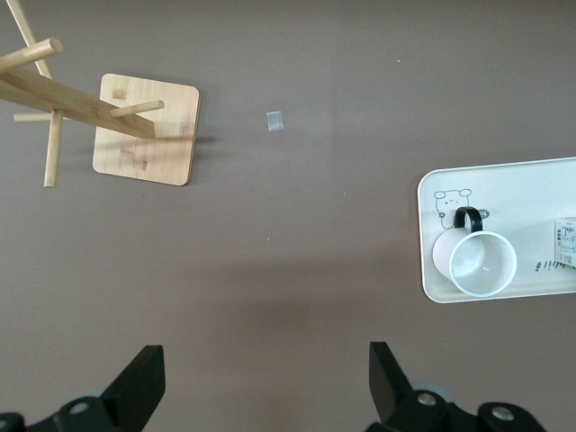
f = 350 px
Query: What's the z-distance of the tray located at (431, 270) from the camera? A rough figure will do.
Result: 0.57 m
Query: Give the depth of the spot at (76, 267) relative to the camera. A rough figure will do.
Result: 0.60 m
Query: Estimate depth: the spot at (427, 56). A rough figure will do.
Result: 0.54 m
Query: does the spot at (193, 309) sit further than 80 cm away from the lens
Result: no
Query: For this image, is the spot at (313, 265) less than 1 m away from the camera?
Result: yes
